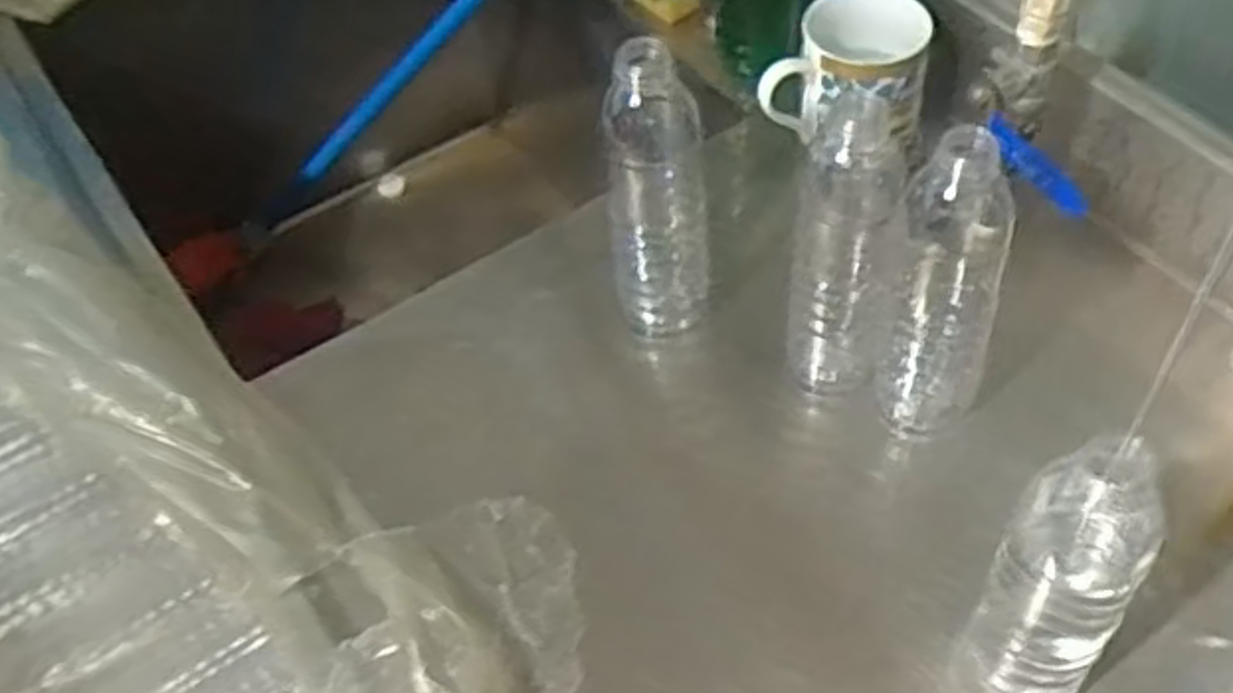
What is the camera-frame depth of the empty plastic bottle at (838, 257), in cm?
65.0
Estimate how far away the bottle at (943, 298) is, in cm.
62.4
